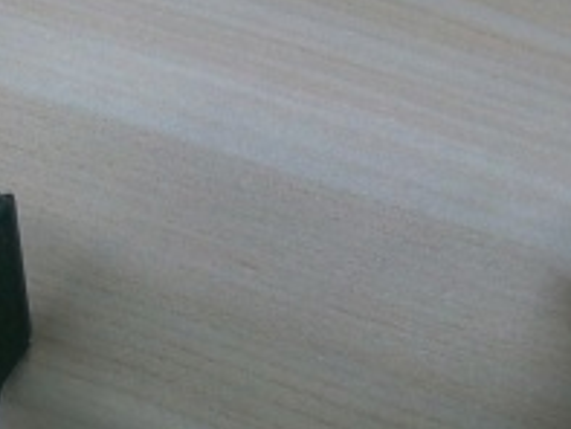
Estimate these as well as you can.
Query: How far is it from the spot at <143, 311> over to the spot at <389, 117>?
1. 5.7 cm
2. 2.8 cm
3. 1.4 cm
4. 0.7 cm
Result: 1
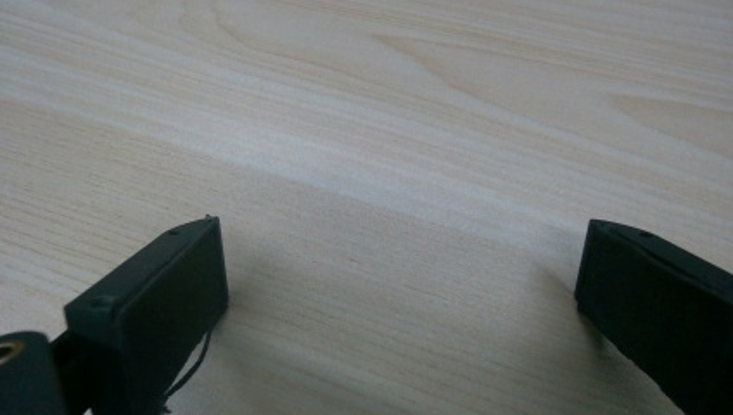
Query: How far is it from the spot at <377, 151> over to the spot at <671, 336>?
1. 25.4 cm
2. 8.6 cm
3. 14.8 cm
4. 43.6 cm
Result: 2
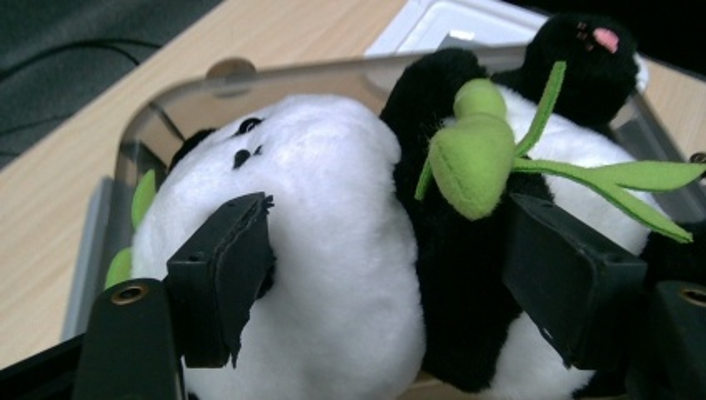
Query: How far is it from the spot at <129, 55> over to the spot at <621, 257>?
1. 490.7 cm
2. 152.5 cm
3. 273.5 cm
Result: 2
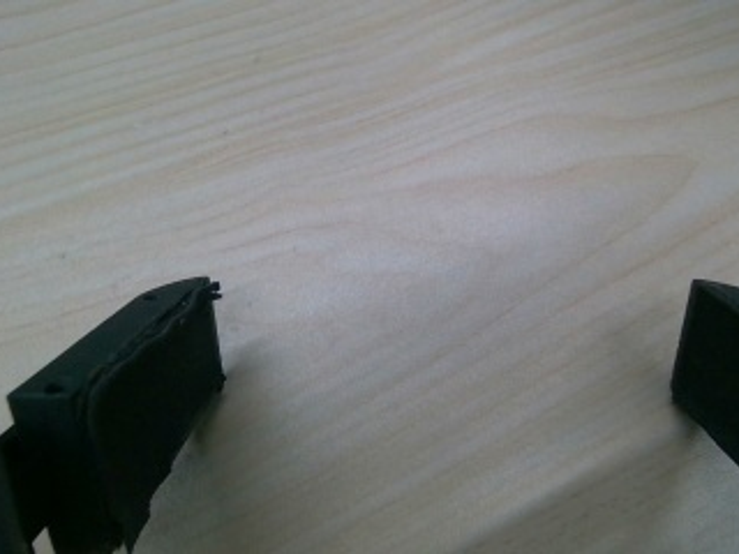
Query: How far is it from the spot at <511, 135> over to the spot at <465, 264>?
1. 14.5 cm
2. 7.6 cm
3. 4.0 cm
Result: 3
